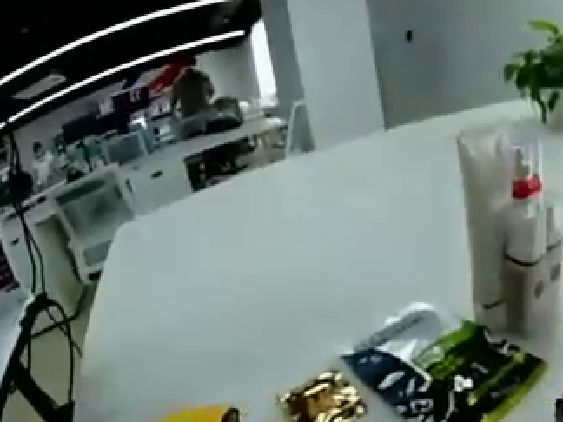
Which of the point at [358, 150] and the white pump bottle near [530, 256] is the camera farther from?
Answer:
The point at [358, 150] is more distant.
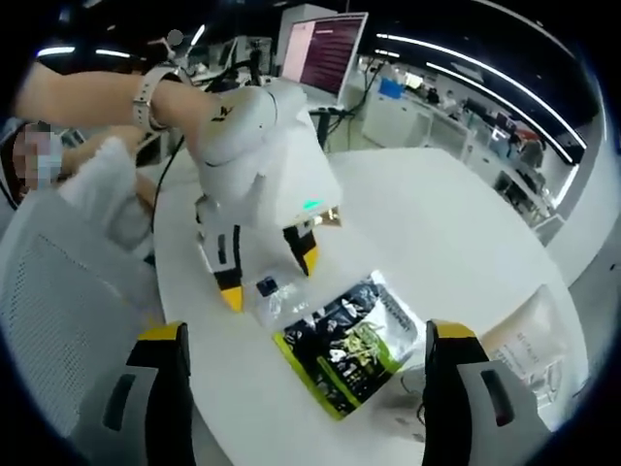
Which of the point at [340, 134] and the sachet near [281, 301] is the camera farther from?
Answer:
The point at [340, 134] is more distant.
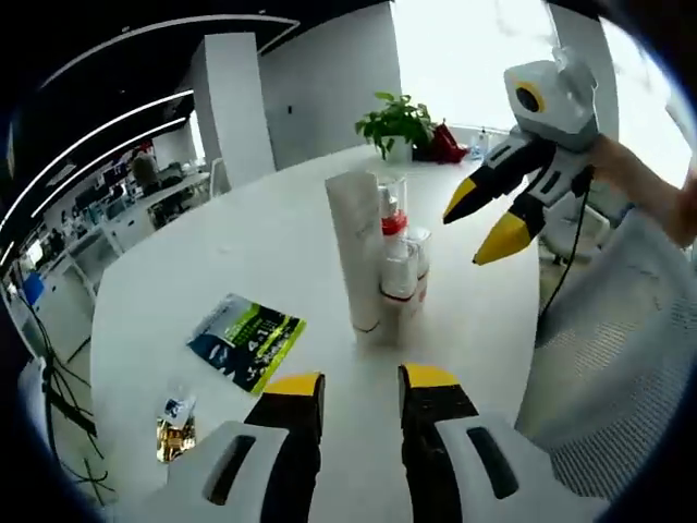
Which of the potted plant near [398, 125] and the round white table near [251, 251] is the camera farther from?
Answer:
The potted plant is more distant.
